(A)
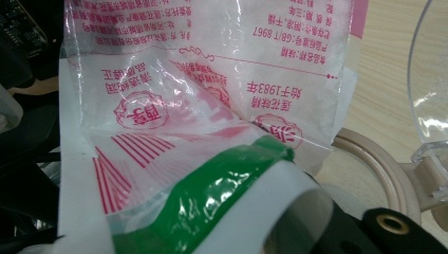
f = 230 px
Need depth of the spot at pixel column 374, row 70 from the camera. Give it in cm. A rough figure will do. 24 centimetres
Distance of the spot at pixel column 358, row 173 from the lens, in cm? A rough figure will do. 19 centimetres
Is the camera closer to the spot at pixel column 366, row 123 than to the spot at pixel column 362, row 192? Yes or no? no
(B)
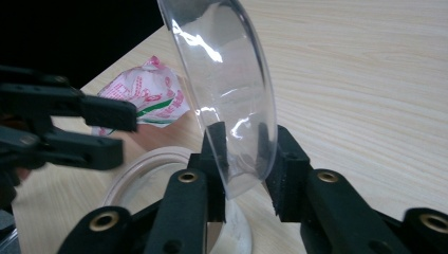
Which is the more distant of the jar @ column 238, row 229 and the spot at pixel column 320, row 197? the jar @ column 238, row 229
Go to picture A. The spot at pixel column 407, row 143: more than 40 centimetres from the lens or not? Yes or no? no
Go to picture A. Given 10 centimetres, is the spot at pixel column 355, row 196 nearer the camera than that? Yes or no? no
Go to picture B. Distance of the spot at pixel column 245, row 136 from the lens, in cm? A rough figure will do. 7 centimetres
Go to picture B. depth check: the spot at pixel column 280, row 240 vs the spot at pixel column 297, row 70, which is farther the spot at pixel column 297, row 70
